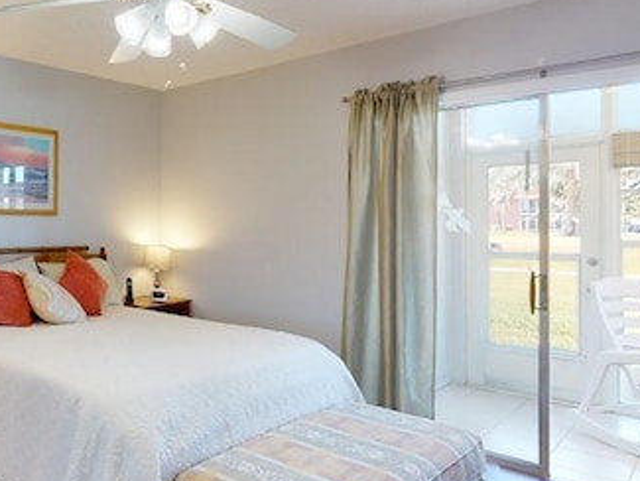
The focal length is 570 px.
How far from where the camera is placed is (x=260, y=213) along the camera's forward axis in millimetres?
4214

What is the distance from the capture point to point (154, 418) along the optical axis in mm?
1943

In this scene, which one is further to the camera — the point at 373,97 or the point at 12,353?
the point at 373,97

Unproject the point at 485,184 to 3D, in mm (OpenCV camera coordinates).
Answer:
(1044, -378, 4003)

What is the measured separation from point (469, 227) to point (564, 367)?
1297mm

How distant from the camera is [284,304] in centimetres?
412

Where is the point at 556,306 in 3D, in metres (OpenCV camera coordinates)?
(1.66, 0.47, 4.58)

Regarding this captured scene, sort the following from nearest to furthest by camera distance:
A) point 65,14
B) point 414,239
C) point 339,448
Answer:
point 339,448
point 65,14
point 414,239

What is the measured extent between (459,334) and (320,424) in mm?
2152

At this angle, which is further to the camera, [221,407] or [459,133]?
[459,133]

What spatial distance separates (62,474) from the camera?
2.01 m

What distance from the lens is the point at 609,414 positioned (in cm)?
414

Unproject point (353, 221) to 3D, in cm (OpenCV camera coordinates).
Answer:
(18, -12, 368)

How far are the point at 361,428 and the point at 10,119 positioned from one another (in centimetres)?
307

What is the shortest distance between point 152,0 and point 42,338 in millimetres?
1823

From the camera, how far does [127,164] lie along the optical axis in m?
4.48

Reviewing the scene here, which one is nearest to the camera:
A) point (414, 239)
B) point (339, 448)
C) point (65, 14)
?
point (339, 448)

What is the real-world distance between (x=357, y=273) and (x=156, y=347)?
144cm

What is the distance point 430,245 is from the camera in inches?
138

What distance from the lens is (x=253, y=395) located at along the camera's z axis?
234 cm

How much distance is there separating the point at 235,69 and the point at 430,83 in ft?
5.08

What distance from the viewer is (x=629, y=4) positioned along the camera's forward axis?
2983mm

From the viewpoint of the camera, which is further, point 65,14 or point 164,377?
point 65,14
